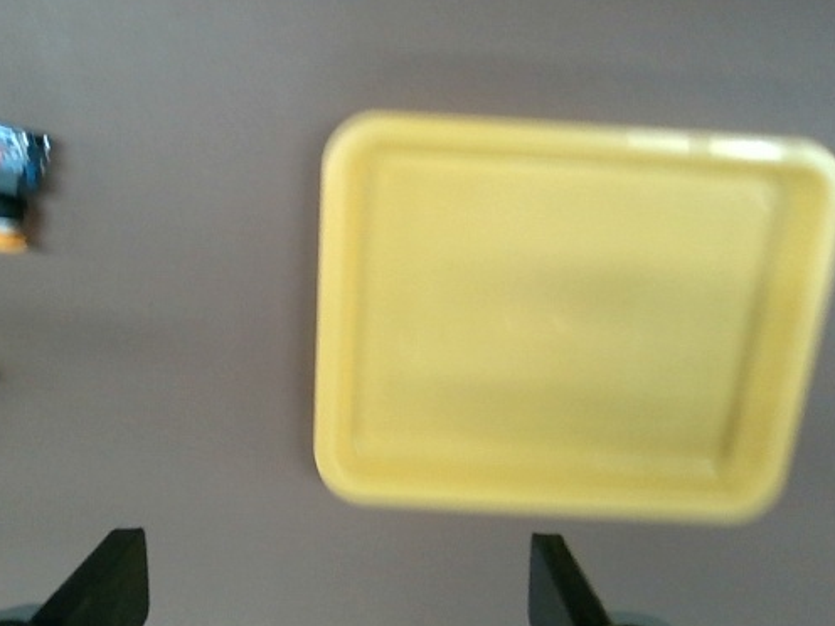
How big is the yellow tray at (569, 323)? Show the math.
Real span: about 33.7 cm
Opposite edges: (318, 304), (819, 335)
Apparent span = sqrt((819 - 318)^2 + (335 - 304)^2) = 502 px
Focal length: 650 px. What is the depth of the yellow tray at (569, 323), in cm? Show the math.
Distance = focal length * real span / apparent span = 650 * 33.7 / 502 = 43.6 cm
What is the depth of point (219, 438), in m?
0.480
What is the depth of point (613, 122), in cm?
42.4
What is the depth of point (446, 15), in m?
0.409
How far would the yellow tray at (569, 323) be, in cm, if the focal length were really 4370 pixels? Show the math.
Distance = focal length * real span / apparent span = 4370 * 33.7 / 502 = 293.4 cm
